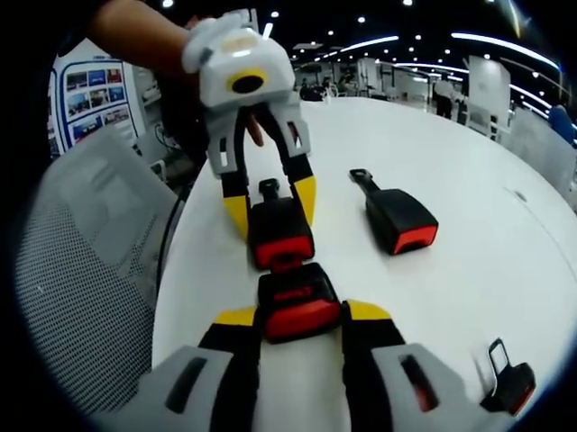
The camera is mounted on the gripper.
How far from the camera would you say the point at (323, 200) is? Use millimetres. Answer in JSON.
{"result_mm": 222}
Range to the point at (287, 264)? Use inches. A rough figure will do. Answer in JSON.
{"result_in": 5}
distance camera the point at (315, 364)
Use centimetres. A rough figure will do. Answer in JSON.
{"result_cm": 9}
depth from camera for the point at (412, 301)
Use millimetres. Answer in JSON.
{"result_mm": 113}
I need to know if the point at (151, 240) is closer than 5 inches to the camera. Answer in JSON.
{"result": false}
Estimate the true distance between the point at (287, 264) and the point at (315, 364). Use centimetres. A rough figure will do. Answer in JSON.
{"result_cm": 8}
